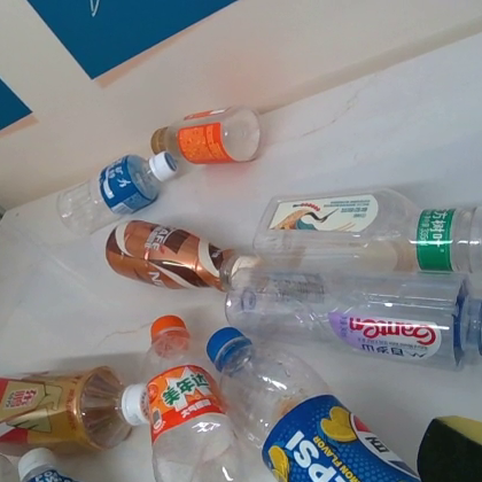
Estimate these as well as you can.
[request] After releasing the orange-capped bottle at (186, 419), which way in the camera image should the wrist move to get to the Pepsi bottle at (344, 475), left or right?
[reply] Right
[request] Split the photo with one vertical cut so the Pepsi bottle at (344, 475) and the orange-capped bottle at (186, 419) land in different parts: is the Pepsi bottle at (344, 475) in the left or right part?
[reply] Right
